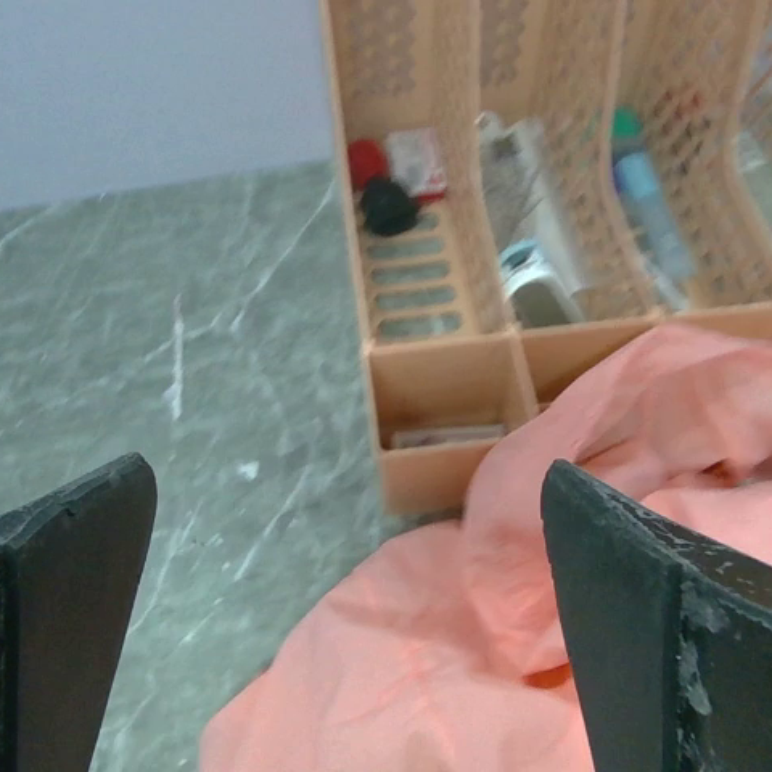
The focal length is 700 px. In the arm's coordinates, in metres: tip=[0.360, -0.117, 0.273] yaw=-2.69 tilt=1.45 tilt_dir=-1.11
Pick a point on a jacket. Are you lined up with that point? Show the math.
Jacket: pixel (756, 523)
Going straight down, the gripper lands at: (377, 648)
Gap right in the image ≈ 0.157 m
Gap up in the image ≈ 0.042 m
Image right, in the arm's axes = (cos(yaw), sin(yaw)) = (cos(-2.69), sin(-2.69)) = (-0.900, -0.436)
Image up, in the arm's axes = (-sin(yaw), cos(yaw)) = (0.436, -0.900)
Move = gap right × image right + gap up × image up = 0.157 × (-0.900, -0.436) + 0.042 × (0.436, -0.900) = (-0.123, -0.106) m
Goal = tip + move = (0.360, -0.117) + (-0.123, -0.106) = (0.237, -0.223) m
Length of the move = √((-0.123)² + (-0.106)²) = 0.162 m
Lined up (within 0.02 m)? 0.162 ≥ 0.02, so no
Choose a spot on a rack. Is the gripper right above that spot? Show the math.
Rack: pixel (595, 193)
Going straight down, the gripper lands at: (377, 648)
Gap right in the image ≈ 0.139 m
Gap up in the image ≈ 0.286 m
Image right, in the arm's axes = (cos(yaw), sin(yaw)) = (cos(-2.69), sin(-2.69)) = (-0.900, -0.436)
Image up, in the arm's axes = (-sin(yaw), cos(yaw)) = (0.436, -0.900)
Move = gap right × image right + gap up × image up = 0.139 × (-0.900, -0.436) + 0.286 × (0.436, -0.900) = (0.000, -0.318) m
Goal = tip + move = (0.360, -0.117) + (0.000, -0.318) = (0.360, -0.435) m
Length of the move = √(0.000² + (-0.318)²) = 0.318 m
Lined up (within 0.02 m)? 0.318 ≥ 0.02, so no
